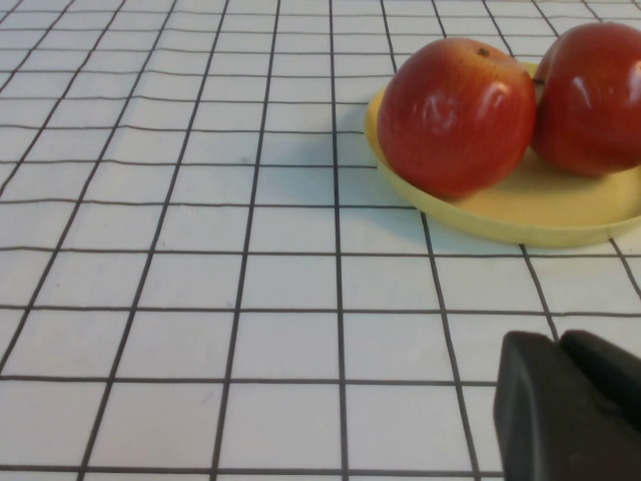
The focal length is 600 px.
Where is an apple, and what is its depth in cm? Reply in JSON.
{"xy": [457, 110], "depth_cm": 29.4}
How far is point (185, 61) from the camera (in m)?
0.48
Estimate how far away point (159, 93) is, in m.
0.44
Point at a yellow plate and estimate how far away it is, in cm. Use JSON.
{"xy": [542, 207], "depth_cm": 33.9}
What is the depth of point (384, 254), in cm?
31.5
